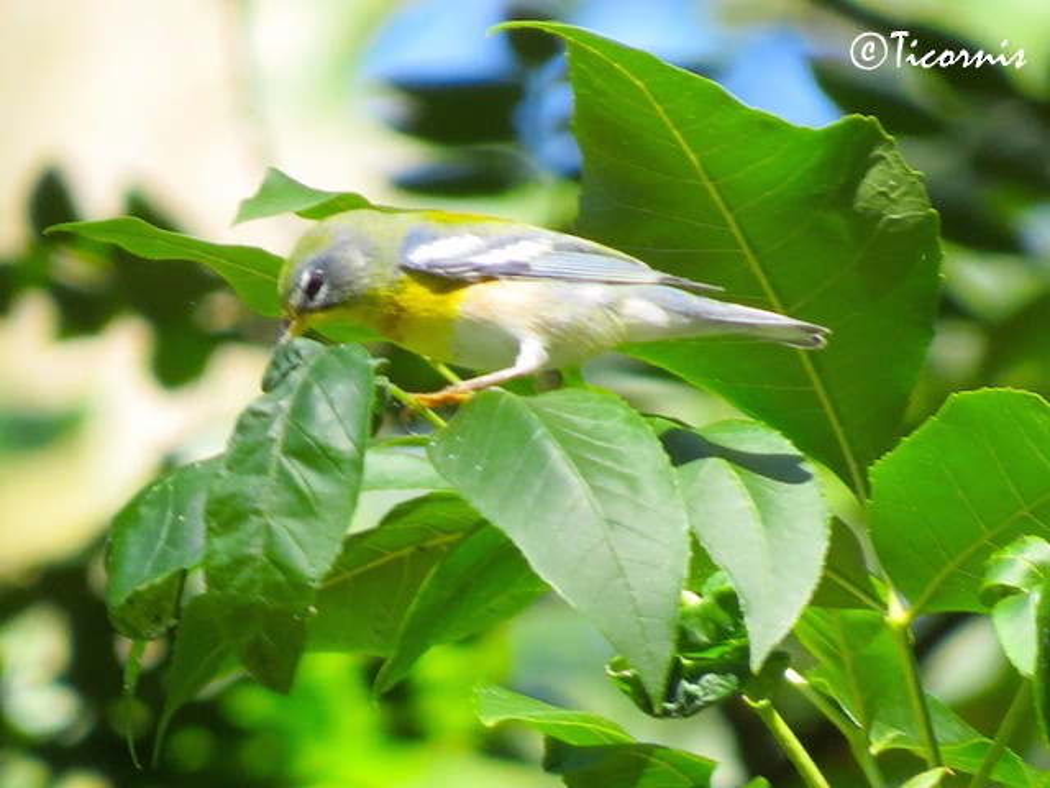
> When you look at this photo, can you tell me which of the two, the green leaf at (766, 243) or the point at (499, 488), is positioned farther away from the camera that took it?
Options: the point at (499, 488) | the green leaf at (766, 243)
the green leaf at (766, 243)
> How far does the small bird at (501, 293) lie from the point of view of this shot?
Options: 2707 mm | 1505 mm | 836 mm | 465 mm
465 mm
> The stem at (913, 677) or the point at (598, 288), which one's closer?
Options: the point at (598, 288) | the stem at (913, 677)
the stem at (913, 677)
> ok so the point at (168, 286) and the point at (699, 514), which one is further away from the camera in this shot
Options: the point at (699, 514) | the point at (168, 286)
the point at (168, 286)
